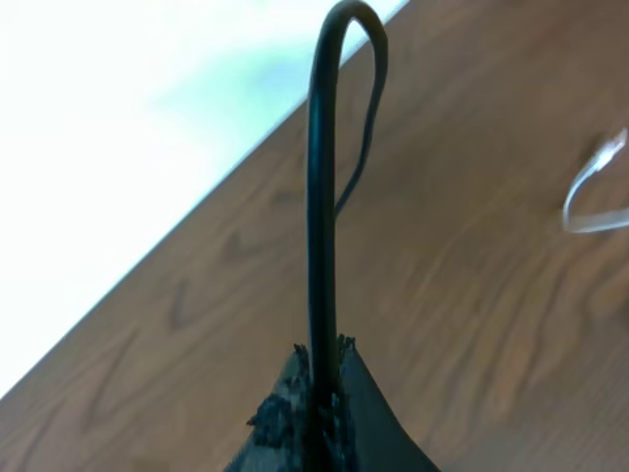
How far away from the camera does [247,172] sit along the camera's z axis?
1.573 feet

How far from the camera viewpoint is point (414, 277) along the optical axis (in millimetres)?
377

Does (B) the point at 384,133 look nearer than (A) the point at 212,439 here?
No

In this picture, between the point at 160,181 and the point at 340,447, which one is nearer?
the point at 340,447

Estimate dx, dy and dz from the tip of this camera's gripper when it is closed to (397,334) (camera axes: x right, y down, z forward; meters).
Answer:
(0.072, 0.050, 0.270)

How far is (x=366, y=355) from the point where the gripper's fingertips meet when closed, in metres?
0.29

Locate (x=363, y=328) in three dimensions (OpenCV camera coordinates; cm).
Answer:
(4.3, 8.2, 37.7)

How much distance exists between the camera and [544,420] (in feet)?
1.01

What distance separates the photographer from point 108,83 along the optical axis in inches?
13.16

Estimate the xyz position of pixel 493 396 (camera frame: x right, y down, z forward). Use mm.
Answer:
(137, 123, 325)

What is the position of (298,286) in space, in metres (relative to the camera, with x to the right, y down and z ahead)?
(-0.016, 0.049, 0.413)

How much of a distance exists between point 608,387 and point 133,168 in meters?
0.43

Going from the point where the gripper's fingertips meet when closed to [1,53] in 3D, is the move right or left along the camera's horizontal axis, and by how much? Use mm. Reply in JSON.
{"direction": "left", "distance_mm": 208}

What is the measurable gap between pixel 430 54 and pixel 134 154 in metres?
0.32

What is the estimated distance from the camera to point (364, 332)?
1.233ft

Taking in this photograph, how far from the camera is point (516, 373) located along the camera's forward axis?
0.33m

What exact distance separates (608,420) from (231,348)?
0.31 metres

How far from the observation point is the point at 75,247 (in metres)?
0.42

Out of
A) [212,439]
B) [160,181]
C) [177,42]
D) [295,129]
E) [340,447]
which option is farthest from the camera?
[295,129]

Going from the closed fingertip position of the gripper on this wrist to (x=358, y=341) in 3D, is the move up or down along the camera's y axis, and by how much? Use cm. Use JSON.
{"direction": "down", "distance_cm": 5.8}

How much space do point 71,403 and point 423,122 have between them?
0.48 metres

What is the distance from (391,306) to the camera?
0.38 meters

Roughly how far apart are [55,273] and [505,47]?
0.50m

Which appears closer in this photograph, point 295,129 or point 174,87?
point 174,87

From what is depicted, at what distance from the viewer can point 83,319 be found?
0.49 meters

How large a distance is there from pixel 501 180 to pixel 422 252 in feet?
0.31

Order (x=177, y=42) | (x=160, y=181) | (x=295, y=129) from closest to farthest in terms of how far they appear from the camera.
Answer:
1. (x=177, y=42)
2. (x=160, y=181)
3. (x=295, y=129)
